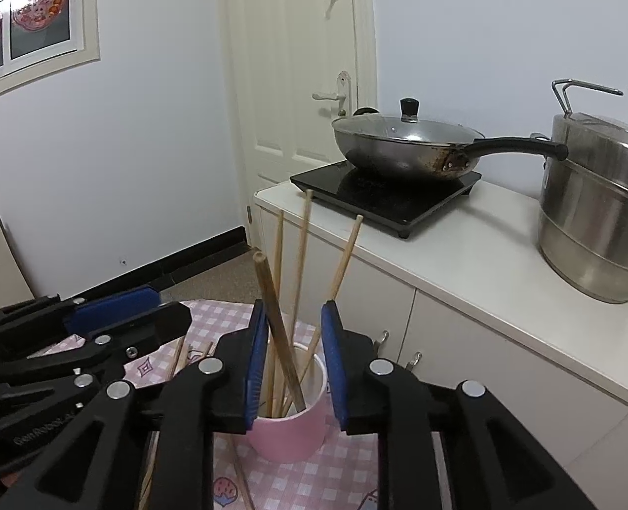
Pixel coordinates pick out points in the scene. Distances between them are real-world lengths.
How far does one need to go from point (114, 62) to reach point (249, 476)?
5.359 feet

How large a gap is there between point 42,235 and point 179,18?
1334 millimetres

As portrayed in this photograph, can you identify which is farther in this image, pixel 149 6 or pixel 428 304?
pixel 149 6

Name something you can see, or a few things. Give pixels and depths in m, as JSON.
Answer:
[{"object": "cup", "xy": [294, 434], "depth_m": 0.208}, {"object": "chopstick", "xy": [277, 327], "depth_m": 0.118}]

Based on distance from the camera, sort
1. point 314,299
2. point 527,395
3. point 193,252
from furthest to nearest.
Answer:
point 193,252, point 314,299, point 527,395

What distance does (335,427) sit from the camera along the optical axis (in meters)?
0.28

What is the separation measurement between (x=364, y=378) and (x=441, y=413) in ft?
0.08

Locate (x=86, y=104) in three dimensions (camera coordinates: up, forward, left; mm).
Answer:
(702, 1015, 1076)

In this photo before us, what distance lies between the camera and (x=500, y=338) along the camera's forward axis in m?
0.32

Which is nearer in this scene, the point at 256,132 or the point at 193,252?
the point at 256,132

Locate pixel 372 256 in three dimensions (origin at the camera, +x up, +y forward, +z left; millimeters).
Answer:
(-3, 444, -85)

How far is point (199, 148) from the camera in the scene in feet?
4.99

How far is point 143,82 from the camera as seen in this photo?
3.808 ft

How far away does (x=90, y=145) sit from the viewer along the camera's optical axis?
111.9cm

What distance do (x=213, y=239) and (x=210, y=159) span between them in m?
0.50

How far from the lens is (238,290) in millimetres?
1572

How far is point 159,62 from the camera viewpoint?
1160 millimetres

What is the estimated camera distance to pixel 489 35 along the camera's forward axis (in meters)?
0.51
